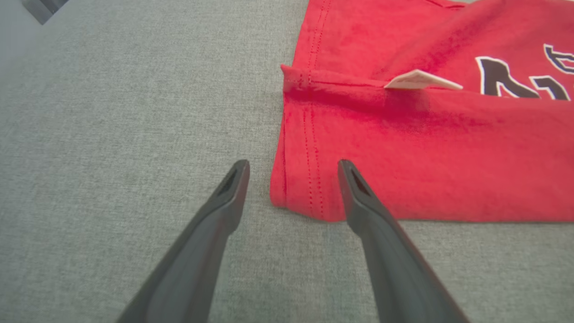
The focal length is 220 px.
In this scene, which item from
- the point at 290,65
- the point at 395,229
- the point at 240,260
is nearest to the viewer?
the point at 395,229

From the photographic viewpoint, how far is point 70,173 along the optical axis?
0.13 metres

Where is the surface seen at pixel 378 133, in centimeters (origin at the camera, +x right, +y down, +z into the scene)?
(5.6, -1.7, 13.5)

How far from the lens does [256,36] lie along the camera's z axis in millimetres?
180

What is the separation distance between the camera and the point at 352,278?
112 millimetres

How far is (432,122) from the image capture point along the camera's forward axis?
135 mm

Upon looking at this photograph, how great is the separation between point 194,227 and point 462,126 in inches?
6.21

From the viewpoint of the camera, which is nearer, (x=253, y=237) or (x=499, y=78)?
(x=253, y=237)

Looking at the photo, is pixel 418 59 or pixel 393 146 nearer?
pixel 393 146

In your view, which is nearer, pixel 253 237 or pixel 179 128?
pixel 253 237

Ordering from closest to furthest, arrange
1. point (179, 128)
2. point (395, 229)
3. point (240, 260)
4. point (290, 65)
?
point (395, 229) → point (240, 260) → point (179, 128) → point (290, 65)

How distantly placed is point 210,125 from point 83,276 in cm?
10.7

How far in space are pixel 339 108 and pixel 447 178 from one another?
2.92 inches

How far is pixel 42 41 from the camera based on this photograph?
7.95 inches

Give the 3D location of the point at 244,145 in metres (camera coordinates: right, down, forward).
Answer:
(-0.026, -0.010, 0.138)

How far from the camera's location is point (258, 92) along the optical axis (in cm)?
15.4

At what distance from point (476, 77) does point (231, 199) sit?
183 millimetres

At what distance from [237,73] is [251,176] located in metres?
0.08

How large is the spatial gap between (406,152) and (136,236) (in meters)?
0.16

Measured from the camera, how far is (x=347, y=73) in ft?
0.51

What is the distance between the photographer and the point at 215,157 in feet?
0.44

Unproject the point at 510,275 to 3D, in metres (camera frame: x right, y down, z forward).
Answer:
(0.117, 0.060, 0.111)

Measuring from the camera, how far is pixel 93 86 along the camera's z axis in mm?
163
